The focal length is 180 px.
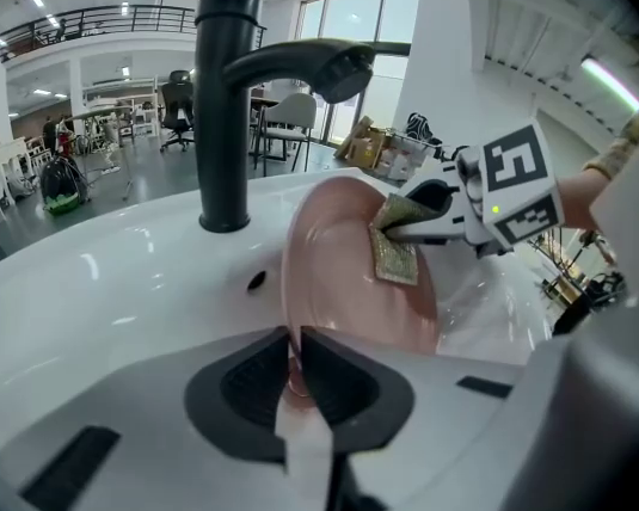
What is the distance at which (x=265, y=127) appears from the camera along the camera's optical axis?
1245 mm

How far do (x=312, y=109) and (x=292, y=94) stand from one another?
0.683 feet

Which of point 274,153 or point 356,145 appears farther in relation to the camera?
point 356,145

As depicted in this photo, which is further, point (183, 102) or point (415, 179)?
point (183, 102)

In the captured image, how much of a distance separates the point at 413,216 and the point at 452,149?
11.792 feet

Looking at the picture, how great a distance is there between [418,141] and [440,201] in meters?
2.962

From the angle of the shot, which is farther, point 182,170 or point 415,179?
point 182,170

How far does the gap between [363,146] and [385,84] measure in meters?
1.750

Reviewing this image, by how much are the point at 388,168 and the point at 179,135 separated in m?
3.417

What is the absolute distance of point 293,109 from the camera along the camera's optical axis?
44.47 inches

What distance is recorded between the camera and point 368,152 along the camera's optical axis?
2.754 m

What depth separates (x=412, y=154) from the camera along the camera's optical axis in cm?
259.5

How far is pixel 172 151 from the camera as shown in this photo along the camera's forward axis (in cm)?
184.4

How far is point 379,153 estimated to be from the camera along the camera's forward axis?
2789mm

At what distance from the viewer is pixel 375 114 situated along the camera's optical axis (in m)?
3.148

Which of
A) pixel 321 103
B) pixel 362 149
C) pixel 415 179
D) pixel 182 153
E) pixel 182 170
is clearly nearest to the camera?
pixel 415 179

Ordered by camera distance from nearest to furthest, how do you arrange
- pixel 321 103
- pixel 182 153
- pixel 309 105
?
1. pixel 309 105
2. pixel 182 153
3. pixel 321 103

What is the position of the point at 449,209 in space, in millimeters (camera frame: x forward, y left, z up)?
(172, -141, 46)

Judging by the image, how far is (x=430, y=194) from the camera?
0.201 metres

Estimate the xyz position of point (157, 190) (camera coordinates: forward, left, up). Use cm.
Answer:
(100.2, 125.5, 49.3)

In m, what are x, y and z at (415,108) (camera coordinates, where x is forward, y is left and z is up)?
(2.481, -1.819, 2.577)

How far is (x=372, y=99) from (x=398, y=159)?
1.847 meters

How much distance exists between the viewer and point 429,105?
2325mm
